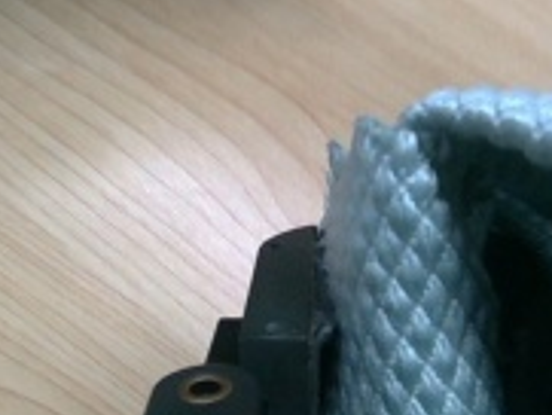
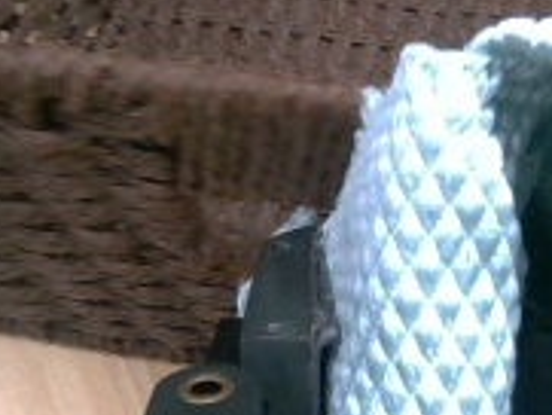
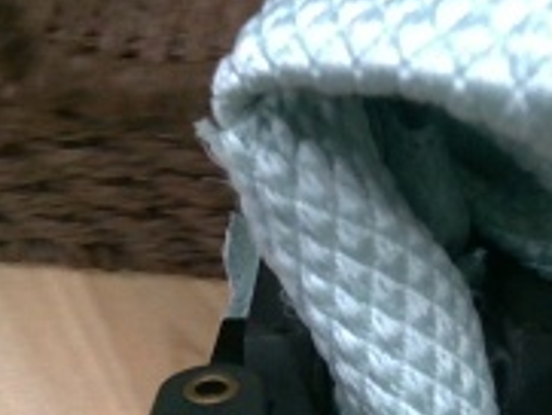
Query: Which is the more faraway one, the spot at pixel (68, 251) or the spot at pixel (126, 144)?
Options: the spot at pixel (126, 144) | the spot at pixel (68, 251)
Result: the spot at pixel (68, 251)
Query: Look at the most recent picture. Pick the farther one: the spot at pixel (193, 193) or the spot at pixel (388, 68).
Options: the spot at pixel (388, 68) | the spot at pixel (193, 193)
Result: the spot at pixel (193, 193)
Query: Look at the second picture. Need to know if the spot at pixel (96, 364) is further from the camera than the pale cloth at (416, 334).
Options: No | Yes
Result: Yes
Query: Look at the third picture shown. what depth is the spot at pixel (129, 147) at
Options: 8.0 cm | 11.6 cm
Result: 11.6 cm
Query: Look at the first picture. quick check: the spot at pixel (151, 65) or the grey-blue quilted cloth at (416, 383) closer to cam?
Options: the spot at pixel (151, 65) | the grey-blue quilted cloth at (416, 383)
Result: the grey-blue quilted cloth at (416, 383)
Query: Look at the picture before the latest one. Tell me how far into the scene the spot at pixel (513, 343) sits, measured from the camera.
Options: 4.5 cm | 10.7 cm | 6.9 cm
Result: 6.9 cm
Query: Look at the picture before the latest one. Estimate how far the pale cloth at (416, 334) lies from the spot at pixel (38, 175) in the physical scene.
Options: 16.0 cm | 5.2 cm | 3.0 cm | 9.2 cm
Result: 9.2 cm
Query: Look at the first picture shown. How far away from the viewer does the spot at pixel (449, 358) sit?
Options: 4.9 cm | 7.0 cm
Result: 7.0 cm
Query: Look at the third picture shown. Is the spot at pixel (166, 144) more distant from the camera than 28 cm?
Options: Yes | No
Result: No
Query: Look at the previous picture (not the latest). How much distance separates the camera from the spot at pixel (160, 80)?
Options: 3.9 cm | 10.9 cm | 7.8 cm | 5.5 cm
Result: 10.9 cm
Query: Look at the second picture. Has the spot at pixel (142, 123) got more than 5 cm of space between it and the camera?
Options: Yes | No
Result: Yes
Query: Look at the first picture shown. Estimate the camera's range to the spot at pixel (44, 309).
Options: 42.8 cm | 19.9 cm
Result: 19.9 cm
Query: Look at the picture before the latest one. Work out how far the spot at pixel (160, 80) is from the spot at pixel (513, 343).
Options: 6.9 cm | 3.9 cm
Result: 6.9 cm
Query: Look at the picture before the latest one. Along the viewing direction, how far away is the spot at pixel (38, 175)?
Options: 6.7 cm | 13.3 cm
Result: 13.3 cm
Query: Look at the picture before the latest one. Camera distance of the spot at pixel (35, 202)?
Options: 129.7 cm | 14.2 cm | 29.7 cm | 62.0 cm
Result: 14.2 cm
